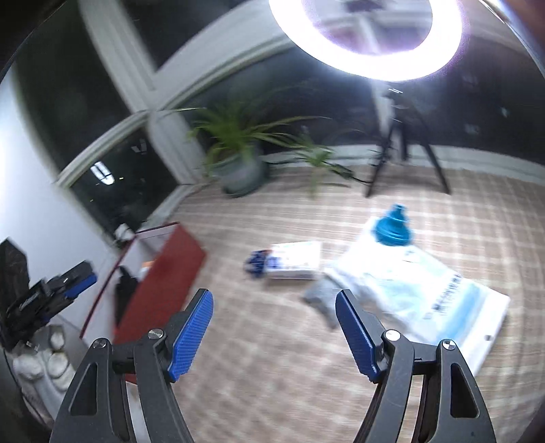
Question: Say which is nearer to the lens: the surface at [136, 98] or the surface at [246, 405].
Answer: The surface at [246, 405].

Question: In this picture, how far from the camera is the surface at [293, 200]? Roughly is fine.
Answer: 18 inches.

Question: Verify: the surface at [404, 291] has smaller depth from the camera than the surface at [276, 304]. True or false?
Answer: True.

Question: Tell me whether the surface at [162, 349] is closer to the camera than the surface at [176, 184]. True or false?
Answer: True.

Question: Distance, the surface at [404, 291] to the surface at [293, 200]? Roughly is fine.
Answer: 12 inches.

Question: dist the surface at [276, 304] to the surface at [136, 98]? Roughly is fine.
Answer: 32 inches.

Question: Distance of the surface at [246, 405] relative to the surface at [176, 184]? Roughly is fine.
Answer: 32 inches.

